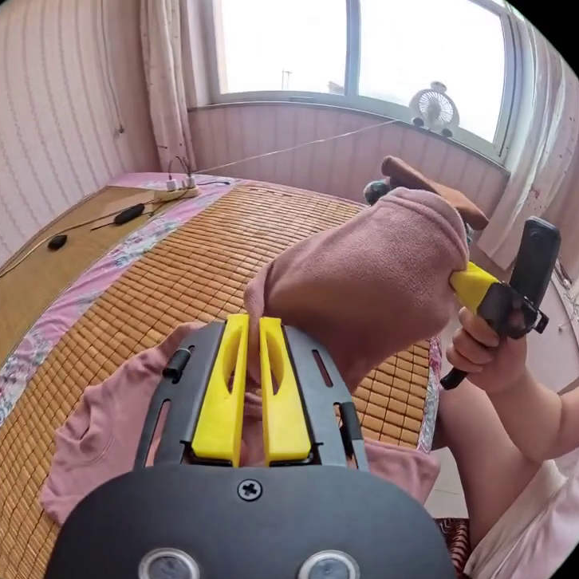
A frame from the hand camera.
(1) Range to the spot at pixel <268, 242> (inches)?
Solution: 29.6in
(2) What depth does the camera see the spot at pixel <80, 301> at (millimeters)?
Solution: 520mm
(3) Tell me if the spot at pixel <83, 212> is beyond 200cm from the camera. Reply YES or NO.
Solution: NO
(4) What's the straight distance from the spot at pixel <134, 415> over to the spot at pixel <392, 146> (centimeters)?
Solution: 178.4cm
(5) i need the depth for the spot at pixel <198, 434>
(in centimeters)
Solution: 5.7cm
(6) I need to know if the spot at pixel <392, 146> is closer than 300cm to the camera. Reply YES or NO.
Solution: YES
